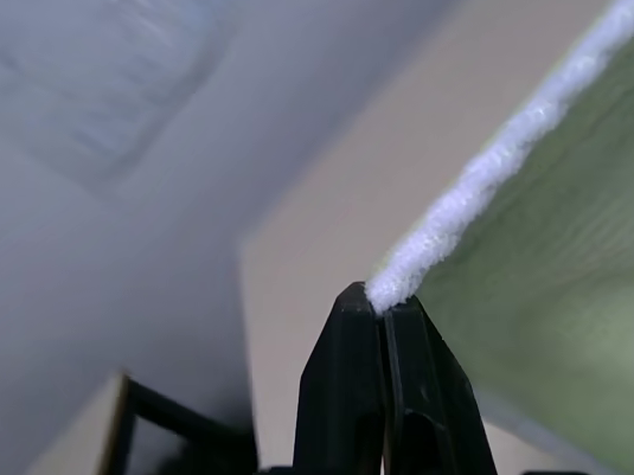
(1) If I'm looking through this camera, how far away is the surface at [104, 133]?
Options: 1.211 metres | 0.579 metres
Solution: 1.211 metres
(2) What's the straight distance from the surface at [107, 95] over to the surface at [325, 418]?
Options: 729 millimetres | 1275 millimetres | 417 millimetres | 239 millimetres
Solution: 1275 millimetres
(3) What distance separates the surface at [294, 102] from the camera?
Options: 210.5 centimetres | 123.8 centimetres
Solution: 123.8 centimetres
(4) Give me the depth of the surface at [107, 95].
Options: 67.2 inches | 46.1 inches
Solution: 46.1 inches
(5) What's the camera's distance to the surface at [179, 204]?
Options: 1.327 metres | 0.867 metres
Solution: 1.327 metres
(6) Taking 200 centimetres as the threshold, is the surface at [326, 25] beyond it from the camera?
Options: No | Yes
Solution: No
